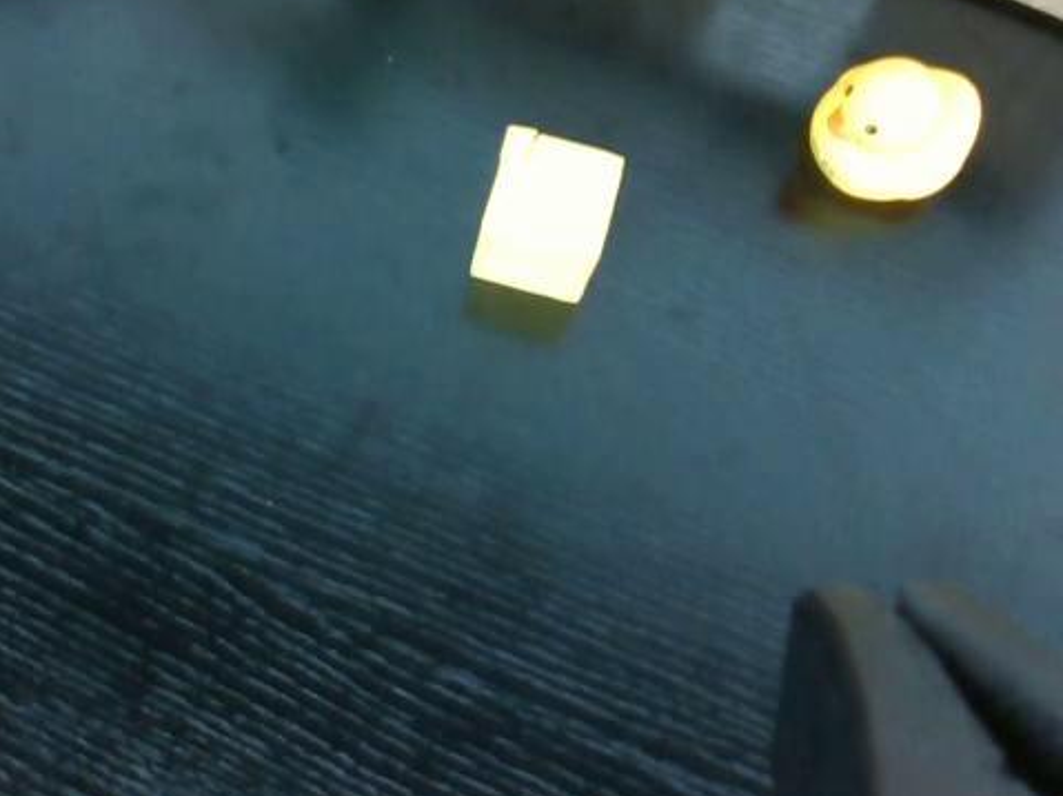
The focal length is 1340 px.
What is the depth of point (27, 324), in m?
0.410
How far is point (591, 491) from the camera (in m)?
0.398
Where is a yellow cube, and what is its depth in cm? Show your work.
Location: (547, 216)
Edges: (528, 288), (567, 140)
Span in the image = √((567 − 528)² + (288 − 140)²) = 153 px
Actual span ≈ 4.7 cm
Distance from the camera = focal length × actual span / span in the image = 1340 × 4.7 / 153 = 41.2 cm
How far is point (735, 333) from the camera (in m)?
0.419
